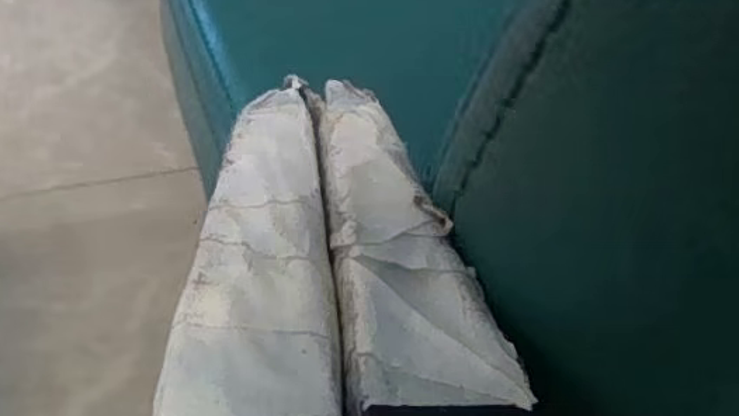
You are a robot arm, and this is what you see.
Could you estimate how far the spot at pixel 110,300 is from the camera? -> 1.048 m
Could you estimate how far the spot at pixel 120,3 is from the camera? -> 1.572 m
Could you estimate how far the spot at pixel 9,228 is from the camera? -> 1.136 m
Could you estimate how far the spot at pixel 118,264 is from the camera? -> 1.092 m
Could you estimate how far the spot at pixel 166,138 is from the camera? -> 1.266 m
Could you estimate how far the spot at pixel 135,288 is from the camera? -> 1.061 m
